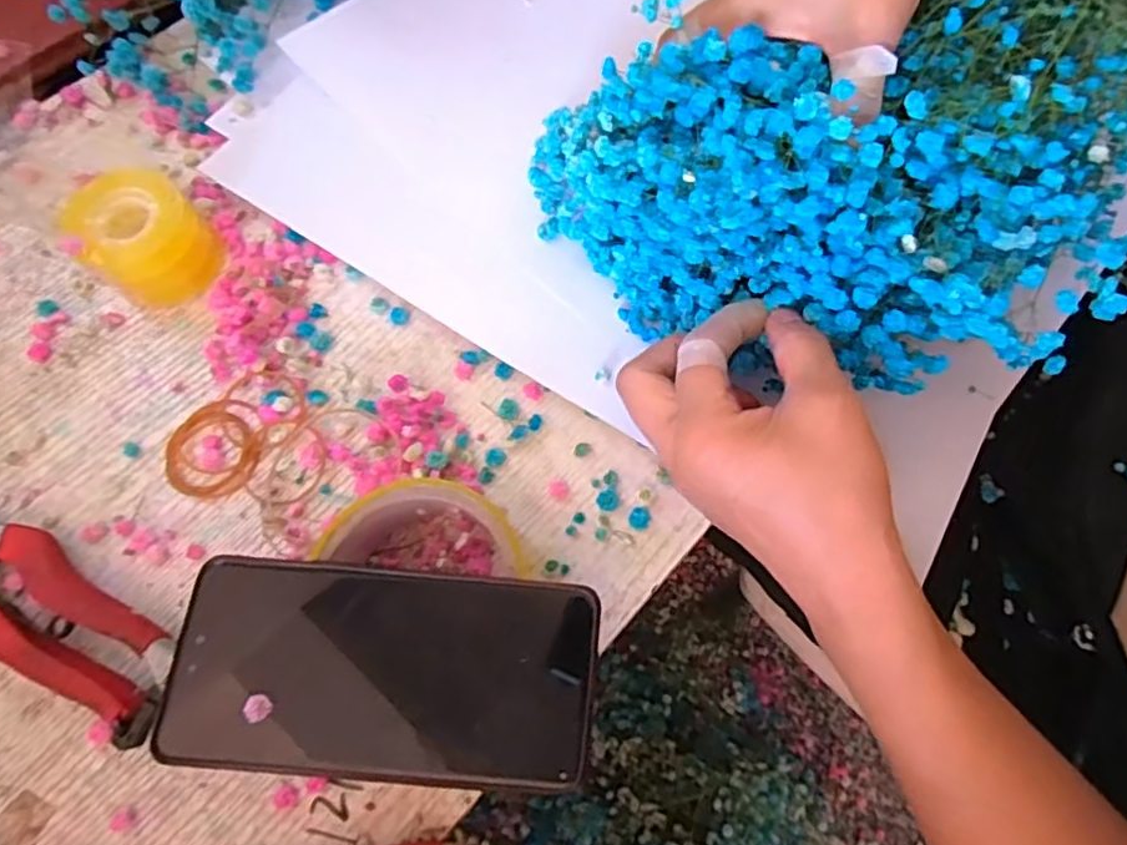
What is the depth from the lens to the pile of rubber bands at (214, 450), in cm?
37.4
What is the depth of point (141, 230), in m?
0.364
